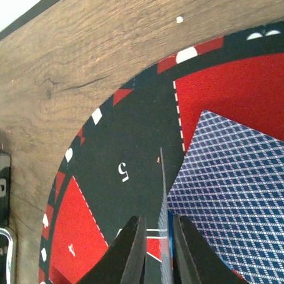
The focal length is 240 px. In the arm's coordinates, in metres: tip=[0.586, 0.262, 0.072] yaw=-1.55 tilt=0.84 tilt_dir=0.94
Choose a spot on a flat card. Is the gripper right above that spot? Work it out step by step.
Flat card: pixel (268, 204)
Going straight down, the gripper lands at: (209, 211)
Offset right in the picture ≈ 0.029 m
Offset up in the picture ≈ 0.008 m
Picture right, in the arm's axes = (cos(yaw), sin(yaw)) = (cos(-1.55), sin(-1.55)) = (0.021, -1.000)
Picture up, in the arm's axes = (-sin(yaw), cos(yaw)) = (1.000, 0.021)
Move = offset right × picture right + offset up × picture up = 0.029 × (0.021, -1.000) + 0.008 × (1.000, 0.021) = (0.009, -0.029) m
New position = tip + move = (0.586, 0.262) + (0.009, -0.029) = (0.595, 0.233) m
Distance to move = √(0.009² + (-0.029)²) = 0.030 m
Lined up (within 0.02 m)? 0.030 ≥ 0.02, so no
